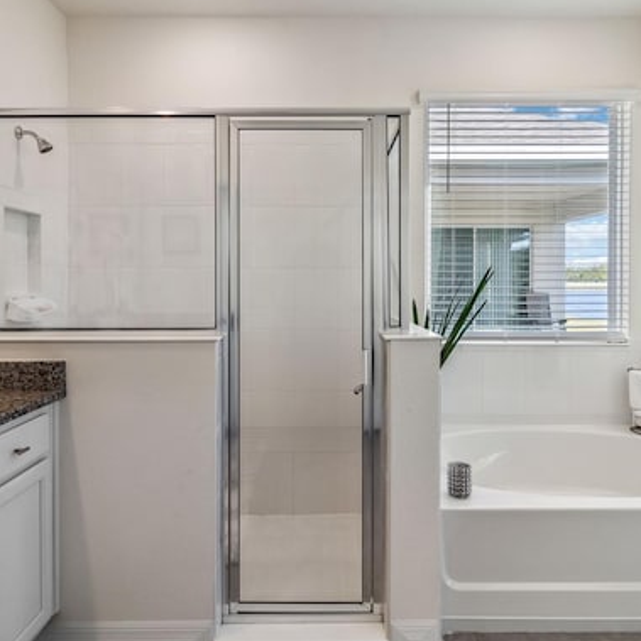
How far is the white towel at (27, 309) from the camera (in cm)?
185.1
